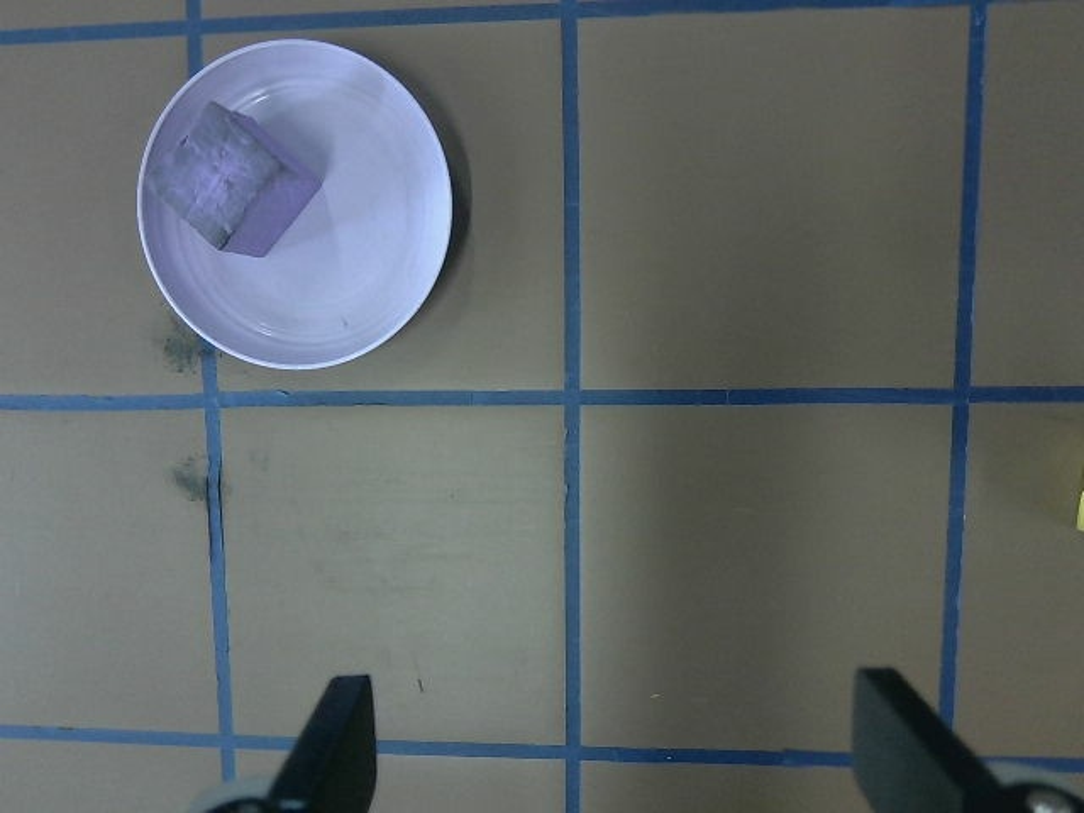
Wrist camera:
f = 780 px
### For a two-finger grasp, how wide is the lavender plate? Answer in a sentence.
From the image, the width of the lavender plate is estimated at 197 mm.

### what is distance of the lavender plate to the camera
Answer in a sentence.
Measured from the camera, the lavender plate is 501 mm away.

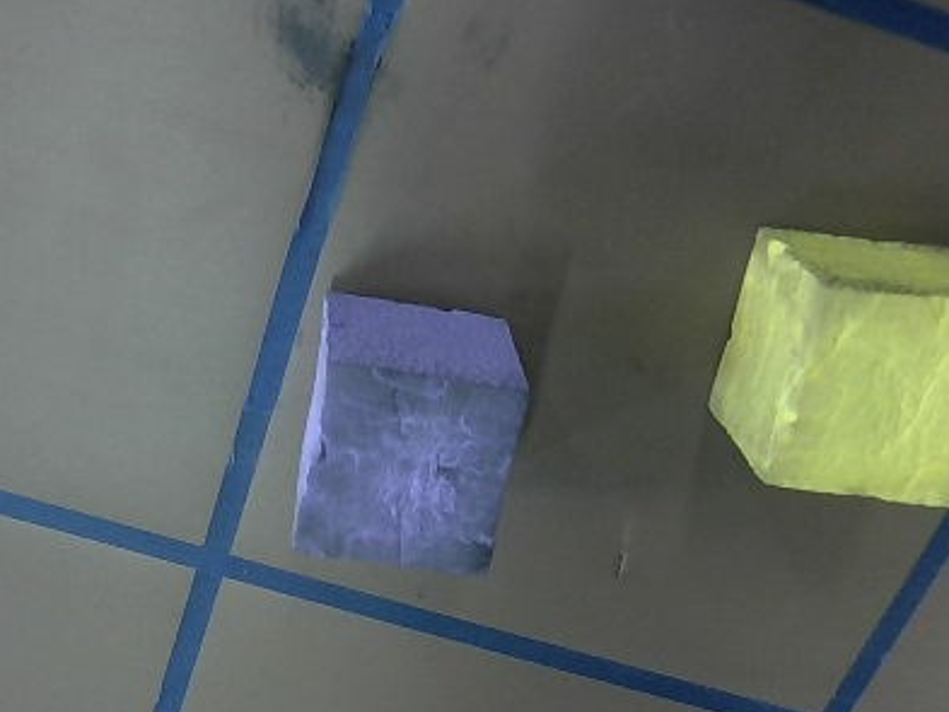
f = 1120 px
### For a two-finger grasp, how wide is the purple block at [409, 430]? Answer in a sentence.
From the image, the width of the purple block at [409, 430] is estimated at 59 mm.

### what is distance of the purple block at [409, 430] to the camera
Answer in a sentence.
Measured from the camera, the purple block at [409, 430] is 313 mm away.

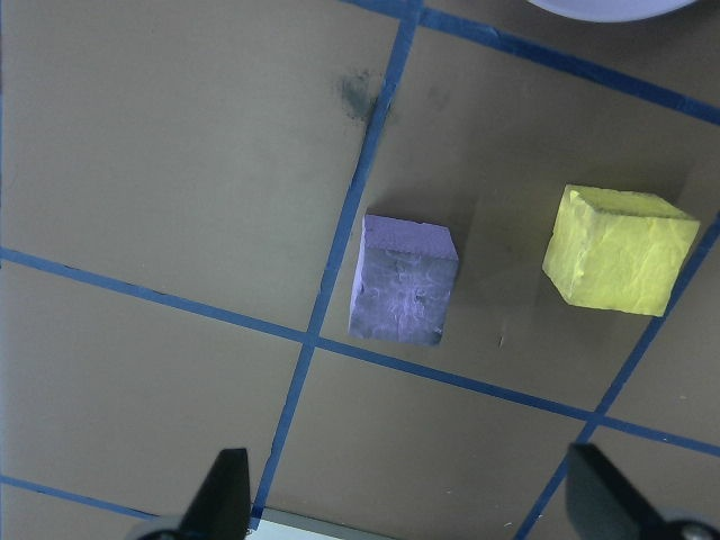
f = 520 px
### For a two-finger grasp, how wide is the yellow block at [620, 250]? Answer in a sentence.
From the image, the width of the yellow block at [620, 250] is estimated at 78 mm.

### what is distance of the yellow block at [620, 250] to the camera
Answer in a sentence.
Measured from the camera, the yellow block at [620, 250] is 300 mm away.

